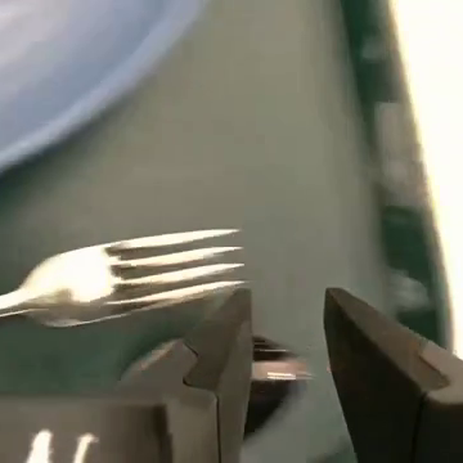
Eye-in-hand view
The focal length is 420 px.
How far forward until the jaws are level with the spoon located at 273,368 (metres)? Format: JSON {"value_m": 0.007}
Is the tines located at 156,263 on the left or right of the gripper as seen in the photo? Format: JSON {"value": "left"}
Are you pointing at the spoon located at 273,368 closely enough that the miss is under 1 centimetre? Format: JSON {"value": false}
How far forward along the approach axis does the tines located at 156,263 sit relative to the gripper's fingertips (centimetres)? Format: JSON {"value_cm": 2.3}
